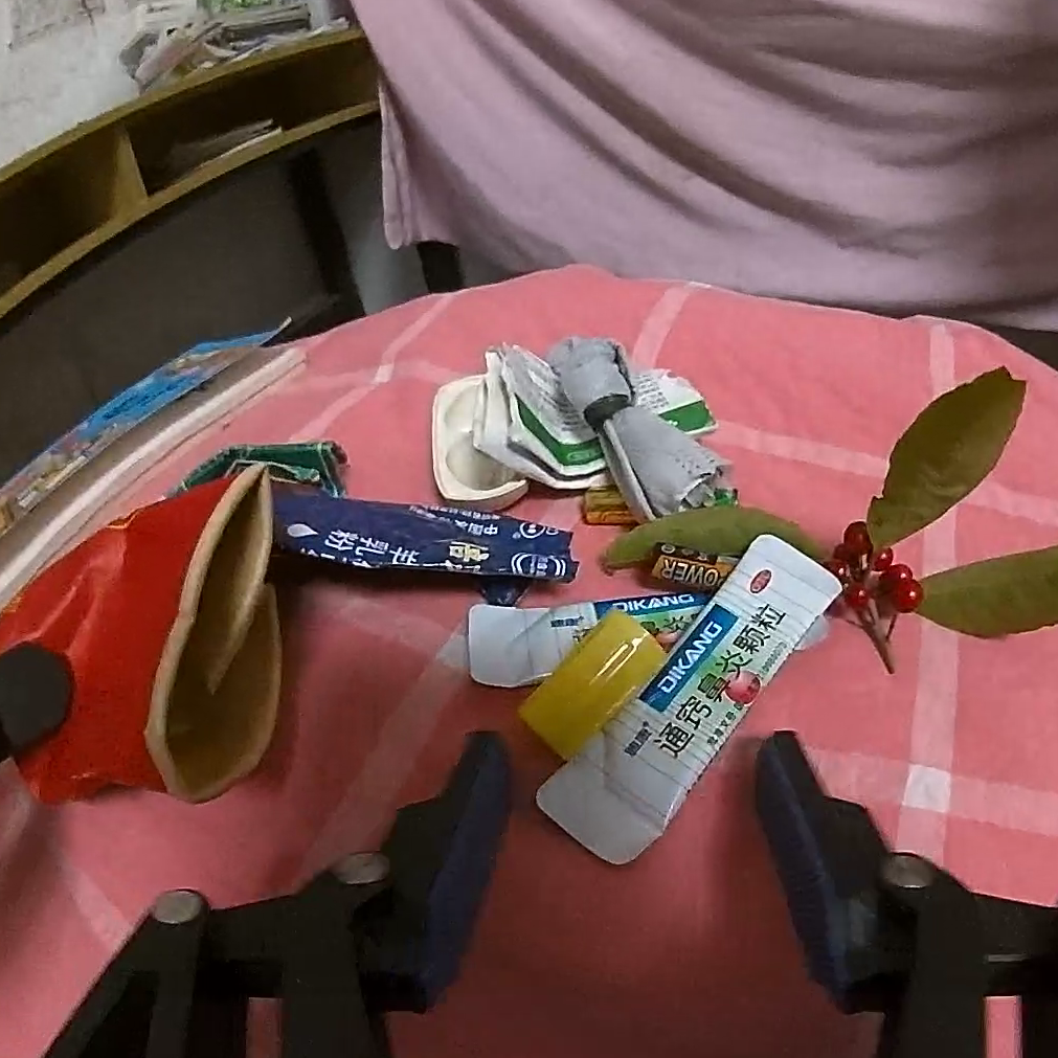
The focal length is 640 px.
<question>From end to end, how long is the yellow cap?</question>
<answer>3.0 centimetres</answer>
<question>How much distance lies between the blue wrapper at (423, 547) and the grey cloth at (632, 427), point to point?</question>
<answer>6.2 centimetres</answer>
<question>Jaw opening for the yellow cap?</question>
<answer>1.5 centimetres</answer>
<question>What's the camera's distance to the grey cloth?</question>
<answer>16.4 centimetres</answer>
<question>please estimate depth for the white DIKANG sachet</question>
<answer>12.5 centimetres</answer>
